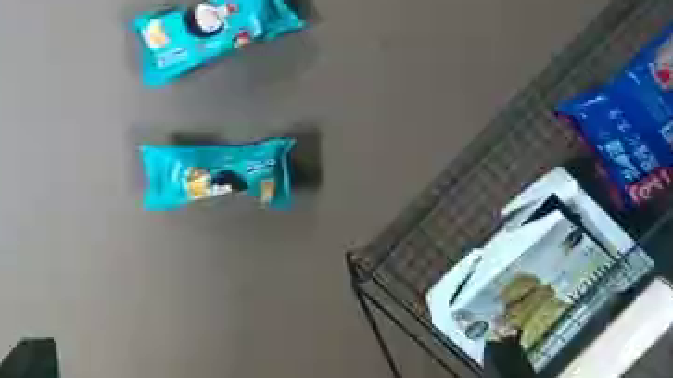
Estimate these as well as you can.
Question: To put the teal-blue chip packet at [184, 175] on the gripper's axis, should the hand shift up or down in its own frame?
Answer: down

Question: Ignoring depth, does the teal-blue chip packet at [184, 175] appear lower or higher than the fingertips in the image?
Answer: higher

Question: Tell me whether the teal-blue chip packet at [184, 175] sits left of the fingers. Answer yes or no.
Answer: yes

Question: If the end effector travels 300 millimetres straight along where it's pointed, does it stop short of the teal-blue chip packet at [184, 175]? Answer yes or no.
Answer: yes

